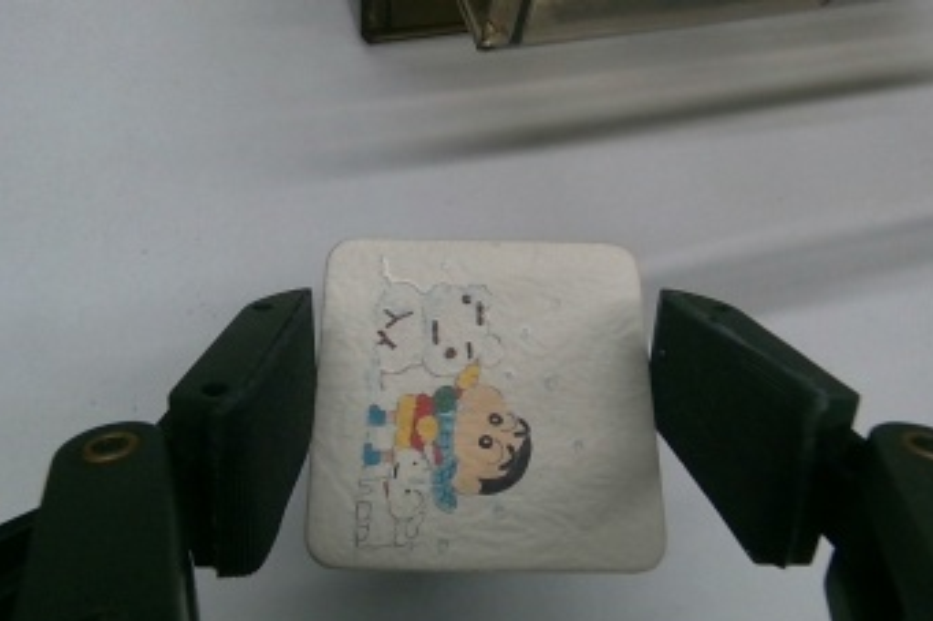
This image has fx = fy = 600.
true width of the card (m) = 0.054
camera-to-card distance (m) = 0.092
